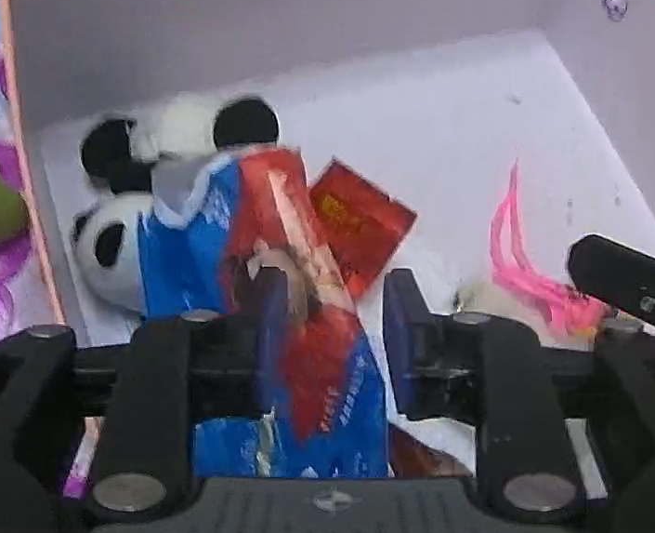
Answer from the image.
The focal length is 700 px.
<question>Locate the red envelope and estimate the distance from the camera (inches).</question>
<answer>(362, 219), 12.2 in</answer>
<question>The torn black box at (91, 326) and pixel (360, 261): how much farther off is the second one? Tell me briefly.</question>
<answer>No torn black box in view, so I can't say.</answer>
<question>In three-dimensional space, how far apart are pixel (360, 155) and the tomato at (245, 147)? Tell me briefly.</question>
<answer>I don't see the tomato anywhere in the frame.</answer>
